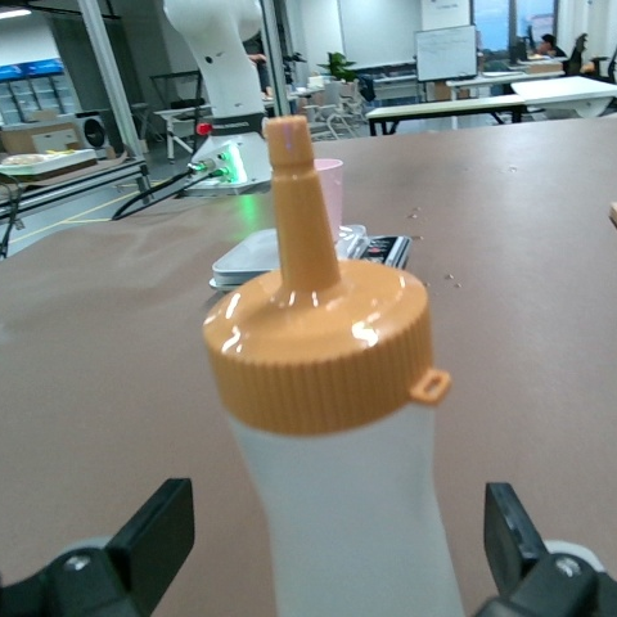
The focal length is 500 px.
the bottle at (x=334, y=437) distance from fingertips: 7.7 cm
